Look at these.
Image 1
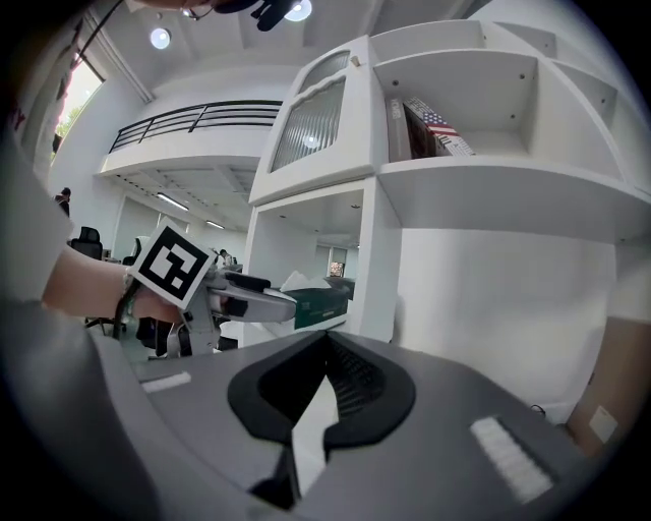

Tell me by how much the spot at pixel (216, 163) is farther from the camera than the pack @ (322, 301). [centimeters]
144.1 cm behind.
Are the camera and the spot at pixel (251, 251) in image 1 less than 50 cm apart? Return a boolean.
True
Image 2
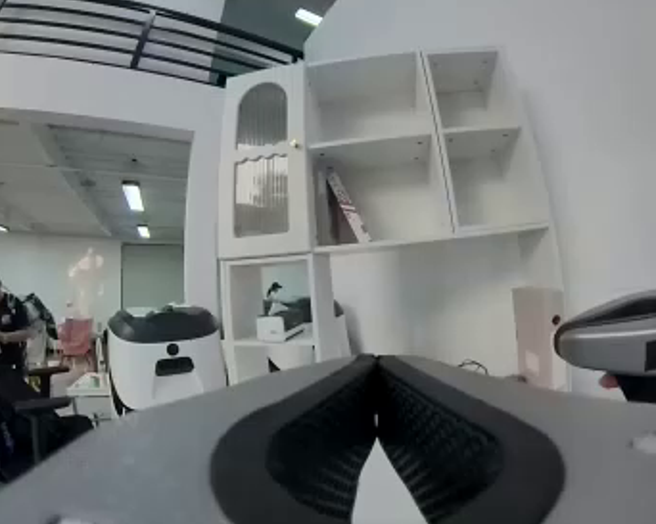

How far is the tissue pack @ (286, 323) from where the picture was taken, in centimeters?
The tissue pack @ (286, 323) sits about 85.1 cm away.
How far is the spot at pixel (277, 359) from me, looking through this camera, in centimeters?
I'd estimate 155.9 cm.
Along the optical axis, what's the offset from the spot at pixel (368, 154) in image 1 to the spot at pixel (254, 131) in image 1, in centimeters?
Depth difference is 140.0 cm.
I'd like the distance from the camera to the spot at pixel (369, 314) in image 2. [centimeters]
173.8 cm, roughly.
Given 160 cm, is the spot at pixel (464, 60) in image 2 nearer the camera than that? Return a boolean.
True
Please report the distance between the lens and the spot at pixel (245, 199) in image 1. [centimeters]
I'd say 311.9 cm.
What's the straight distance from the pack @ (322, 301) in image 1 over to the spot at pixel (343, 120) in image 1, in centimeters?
Straight line: 30.5 cm.
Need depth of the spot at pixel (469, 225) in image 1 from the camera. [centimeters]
Somewhere near 25.5 cm.
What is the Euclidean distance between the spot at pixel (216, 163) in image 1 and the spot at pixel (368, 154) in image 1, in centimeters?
They're about 255.8 cm apart.
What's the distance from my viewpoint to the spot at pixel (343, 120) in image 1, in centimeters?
Roughly 19.8 cm from the viewpoint.
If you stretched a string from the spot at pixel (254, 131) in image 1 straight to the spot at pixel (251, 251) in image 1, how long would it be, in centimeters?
They're about 220.3 cm apart.
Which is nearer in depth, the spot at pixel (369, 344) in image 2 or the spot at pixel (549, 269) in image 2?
The spot at pixel (549, 269) in image 2 is closer.
